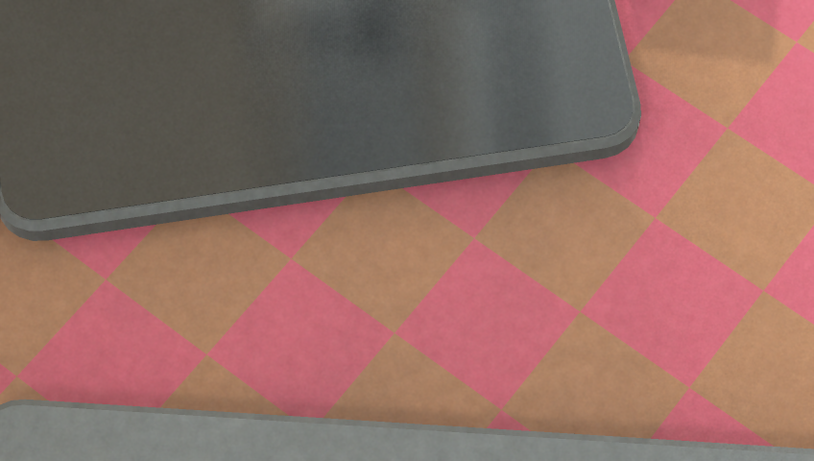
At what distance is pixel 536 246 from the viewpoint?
45.6 cm

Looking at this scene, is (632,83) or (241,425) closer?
(241,425)

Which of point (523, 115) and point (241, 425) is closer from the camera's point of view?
point (241, 425)

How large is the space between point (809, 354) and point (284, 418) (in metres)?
0.11

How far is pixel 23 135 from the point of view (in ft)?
1.50

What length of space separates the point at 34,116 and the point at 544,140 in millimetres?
112

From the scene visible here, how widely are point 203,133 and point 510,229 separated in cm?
7.0

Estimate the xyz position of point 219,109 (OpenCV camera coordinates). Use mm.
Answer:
(-41, -27, 461)

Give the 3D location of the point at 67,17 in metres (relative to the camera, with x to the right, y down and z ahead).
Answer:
(-0.076, -0.048, 0.470)

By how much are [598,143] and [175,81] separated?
0.10 metres

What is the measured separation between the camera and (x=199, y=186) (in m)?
0.45

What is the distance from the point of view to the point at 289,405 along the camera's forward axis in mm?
439

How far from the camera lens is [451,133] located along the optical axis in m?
0.46

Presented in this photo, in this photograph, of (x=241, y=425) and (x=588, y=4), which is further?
(x=588, y=4)

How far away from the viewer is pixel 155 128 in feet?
1.50

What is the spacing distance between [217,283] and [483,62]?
0.08 meters

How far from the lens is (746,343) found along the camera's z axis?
0.45 m

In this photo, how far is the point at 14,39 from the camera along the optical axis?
46.8 cm

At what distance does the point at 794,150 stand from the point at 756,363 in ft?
0.17

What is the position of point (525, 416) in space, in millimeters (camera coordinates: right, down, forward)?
(25, 39, 439)

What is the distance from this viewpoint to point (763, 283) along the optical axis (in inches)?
17.82
